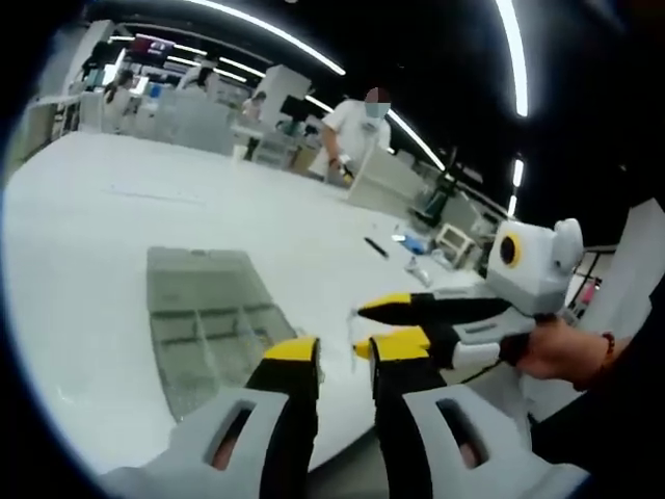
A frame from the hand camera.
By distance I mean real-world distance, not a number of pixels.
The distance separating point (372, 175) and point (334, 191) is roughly 0.9 feet.
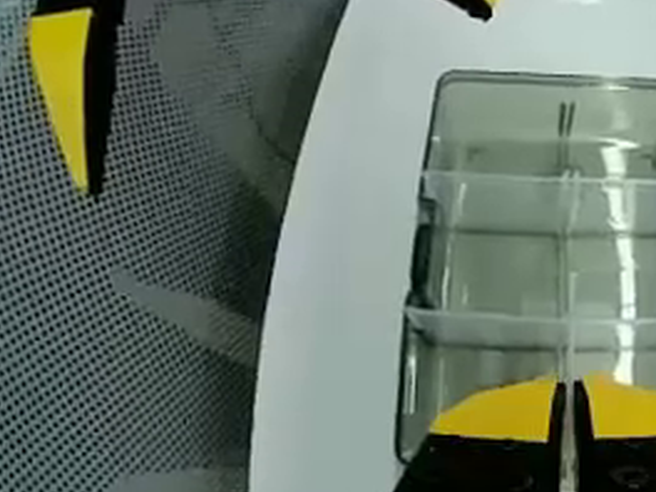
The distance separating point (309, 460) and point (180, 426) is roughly 0.2 feet.
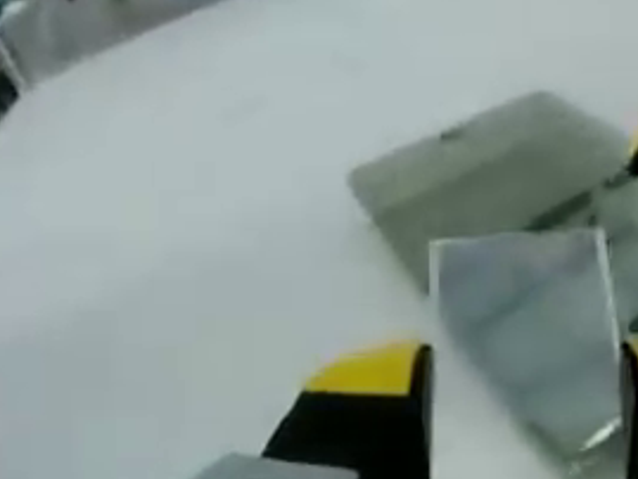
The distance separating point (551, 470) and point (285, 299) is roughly 0.6 feet.
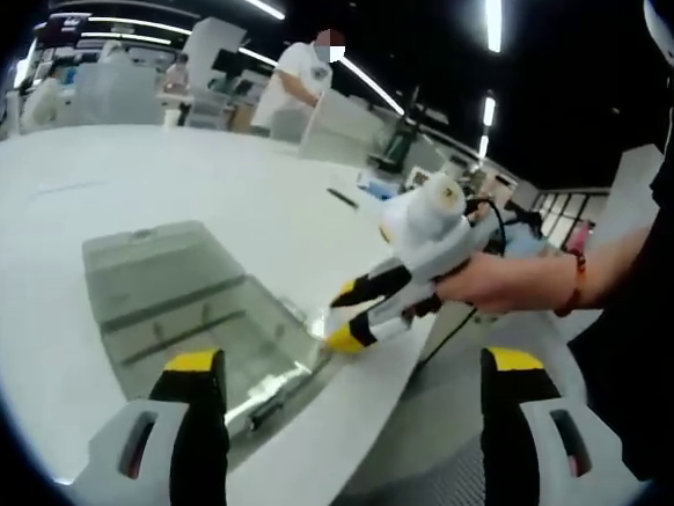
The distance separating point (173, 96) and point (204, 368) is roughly 10.3 feet.
